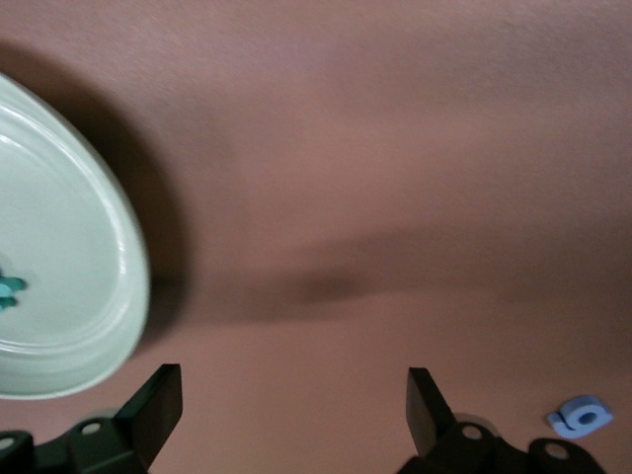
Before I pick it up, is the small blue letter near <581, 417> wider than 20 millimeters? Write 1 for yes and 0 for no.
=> 1
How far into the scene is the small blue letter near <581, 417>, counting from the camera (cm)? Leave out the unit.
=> 25
